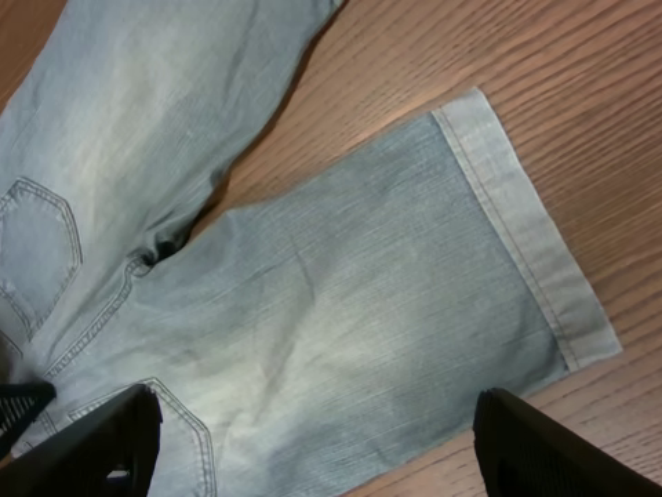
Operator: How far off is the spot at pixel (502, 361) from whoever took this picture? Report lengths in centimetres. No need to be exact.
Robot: 32 centimetres from the camera.
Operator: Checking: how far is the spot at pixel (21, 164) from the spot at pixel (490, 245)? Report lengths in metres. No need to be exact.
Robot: Looks like 0.43 metres.
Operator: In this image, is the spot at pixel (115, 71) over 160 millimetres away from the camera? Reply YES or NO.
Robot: YES
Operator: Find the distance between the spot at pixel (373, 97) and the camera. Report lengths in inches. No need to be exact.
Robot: About 13 inches.
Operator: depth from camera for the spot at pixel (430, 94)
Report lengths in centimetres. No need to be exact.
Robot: Approximately 32 centimetres.
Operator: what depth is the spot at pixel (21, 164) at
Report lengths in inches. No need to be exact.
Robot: That's 17 inches.
